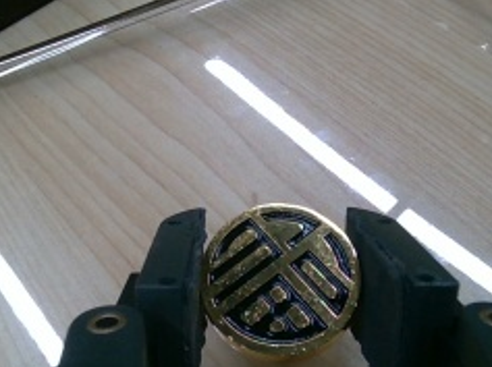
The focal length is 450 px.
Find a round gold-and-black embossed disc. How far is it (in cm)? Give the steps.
Location: (281, 266)
Edges: (280, 204), (280, 357)
Span in the image = 357 - 204 = 153 px
Physical span: about 3.0 cm
Distance = focal length * physical span / span in the image = 450 * 3.0 / 153 = 8.8 cm
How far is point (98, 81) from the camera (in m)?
0.169
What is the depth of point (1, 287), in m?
0.134
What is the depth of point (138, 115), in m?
0.160
